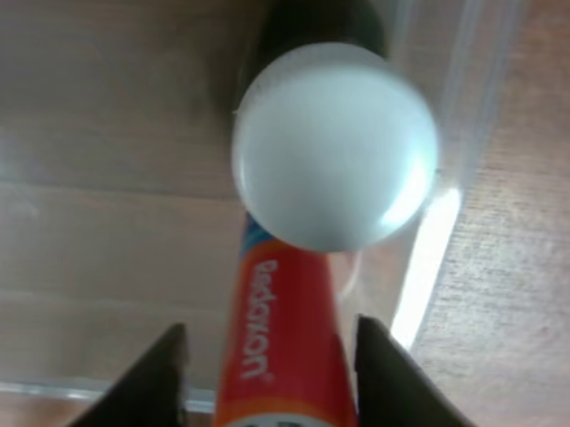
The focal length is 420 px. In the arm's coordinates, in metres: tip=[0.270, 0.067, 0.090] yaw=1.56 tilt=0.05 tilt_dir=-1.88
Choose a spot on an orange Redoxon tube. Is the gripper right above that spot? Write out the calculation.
Orange Redoxon tube: pixel (283, 383)
Spot straight below the gripper: (267, 180)
Error right in the picture: about 0.006 m
Error up in the picture: about 0.013 m (as if seen from straight overhead; perspective puts the point's pixel below the landing spot)
Picture right, in the arm's axes = (cos(yaw), sin(yaw)) = (cos(1.56), sin(1.56)) = (0.011, 1.000)
Picture up, in the arm's axes = (-sin(yaw), cos(yaw)) = (-1.000, 0.011)
Move = error right * picture right + error up * picture up = 0.006 * (0.011, 1.000) + 0.013 * (-1.000, 0.011) = (-0.013, 0.006) m
Goal = tip + move = (0.270, 0.067) + (-0.013, 0.006) = (0.257, 0.073) m
Length of the move = sqrt((-0.013)^2 + 0.006^2) = 0.014 m
Lined up (within 0.02 m)? 0.014 < 0.02, so yes
